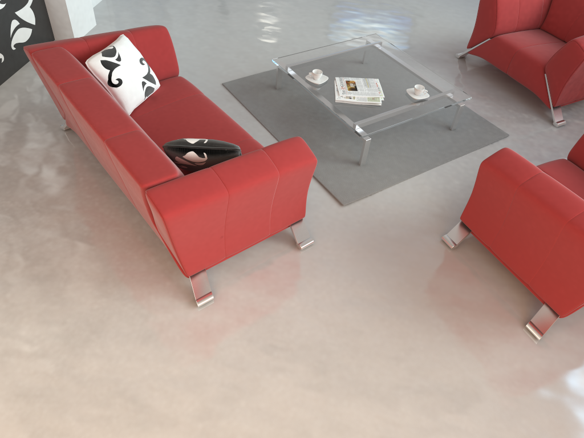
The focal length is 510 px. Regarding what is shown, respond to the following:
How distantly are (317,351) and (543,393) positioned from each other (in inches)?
44.9

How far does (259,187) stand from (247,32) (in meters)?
2.99

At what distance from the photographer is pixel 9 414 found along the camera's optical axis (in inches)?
88.5

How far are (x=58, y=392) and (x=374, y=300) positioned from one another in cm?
166

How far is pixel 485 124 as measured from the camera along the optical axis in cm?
416

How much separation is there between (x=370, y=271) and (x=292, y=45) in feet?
9.11

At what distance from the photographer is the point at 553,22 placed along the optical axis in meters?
4.60

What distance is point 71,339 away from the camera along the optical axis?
2527 millimetres

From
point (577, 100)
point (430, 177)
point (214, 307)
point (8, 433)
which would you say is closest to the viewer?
point (8, 433)

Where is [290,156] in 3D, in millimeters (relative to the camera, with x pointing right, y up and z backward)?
(-7, 323, -2617)

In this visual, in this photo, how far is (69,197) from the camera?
321 cm

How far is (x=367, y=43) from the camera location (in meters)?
4.39

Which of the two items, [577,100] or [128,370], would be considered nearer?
[128,370]

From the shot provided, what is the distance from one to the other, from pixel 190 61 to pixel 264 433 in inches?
132

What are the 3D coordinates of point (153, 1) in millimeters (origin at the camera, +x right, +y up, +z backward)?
(-1459, 2286, -5313)

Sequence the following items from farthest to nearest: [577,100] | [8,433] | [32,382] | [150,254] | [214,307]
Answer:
1. [577,100]
2. [150,254]
3. [214,307]
4. [32,382]
5. [8,433]

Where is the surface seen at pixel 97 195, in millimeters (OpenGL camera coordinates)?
(-1246, 148, -3245)

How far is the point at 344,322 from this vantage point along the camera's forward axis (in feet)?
8.93

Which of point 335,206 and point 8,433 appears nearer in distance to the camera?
point 8,433

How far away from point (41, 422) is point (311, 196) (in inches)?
78.6

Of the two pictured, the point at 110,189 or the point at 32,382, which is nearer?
the point at 32,382

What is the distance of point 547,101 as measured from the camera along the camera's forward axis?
13.8ft

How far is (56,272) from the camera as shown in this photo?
9.19ft
